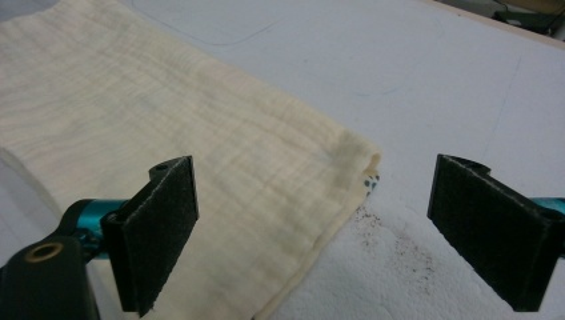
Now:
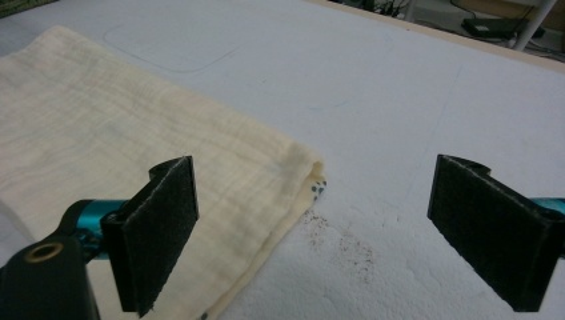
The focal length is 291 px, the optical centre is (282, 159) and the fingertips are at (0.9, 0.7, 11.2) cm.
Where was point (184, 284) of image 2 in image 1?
[229, 281]
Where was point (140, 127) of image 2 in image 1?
[175, 101]
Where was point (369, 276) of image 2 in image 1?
[430, 286]
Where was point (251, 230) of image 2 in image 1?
[301, 225]
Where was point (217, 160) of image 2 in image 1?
[261, 144]
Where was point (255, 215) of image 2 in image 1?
[305, 208]
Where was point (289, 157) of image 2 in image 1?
[341, 146]
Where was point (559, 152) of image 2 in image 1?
out of view
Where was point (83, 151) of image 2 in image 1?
[114, 123]
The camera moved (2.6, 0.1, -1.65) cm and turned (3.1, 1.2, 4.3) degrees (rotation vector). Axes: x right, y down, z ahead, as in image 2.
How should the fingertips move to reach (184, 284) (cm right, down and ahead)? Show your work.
Same point in image 1: (229, 281)
Lens distortion: small
Corrected for the turn = (229, 281) rotated by (-3.1, -1.2, -4.3) degrees = (231, 304)
Parallax in x = 231 - 184 = 47 px
Pixels from centre = 231 - 282 = -51 px
Depth = (focal length · move right - pixels from centre · move ahead) / parallax = (291 · 2.6 - (-51) · (-1.65)) / 47 = (756.6 - 84.15) / 47 = 672.45 / 47 = 14.3 cm
Right of the camera = (x - centre x) · depth / focal length = (184 - 282) · 14.3 / 291 = -4.8 cm
Down from the camera = (y - centre y) · depth / focal length = (284 - 159) · 14.3 / 291 = 6.1 cm
Offset = (right, down, depth) - fingertips = (-4.8, 6.1, 14.3) - (0.9, 0.7, 11.2) = (-5.7, 5.4, 3.1) cm
Would the fingertips close on that exact spot? no
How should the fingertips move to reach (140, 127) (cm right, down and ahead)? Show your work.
Same point in image 1: (175, 101)
Lens distortion: small
Corrected for the turn = (175, 101) rotated by (-3.1, -1.2, -4.3) degrees = (166, 125)
Parallax in x = 166 - 140 = 26 px
Pixels from centre = 166 - 282 = -116 px
Depth = (focal length · move right - pixels from centre · move ahead) / parallax = (291 · 2.6 - (-116) · (-1.65)) / 26 = (756.6 - 191.4) / 26 = 565.2 / 26 = 21.7 cm
Right of the camera = (x - centre x) · depth / focal length = (140 - 282) · 21.7 / 291 = -10.6 cm
Down from the camera = (y - centre y) · depth / focal length = (127 - 159) · 21.7 / 291 = -2.4 cm
Offset = (right, down, depth) - fingertips = (-10.6, -2.4, 21.7) - (0.9, 0.7, 11.2) = (-11.5, -3.1, 10.5) cm
Would the fingertips close on that exact spot? no
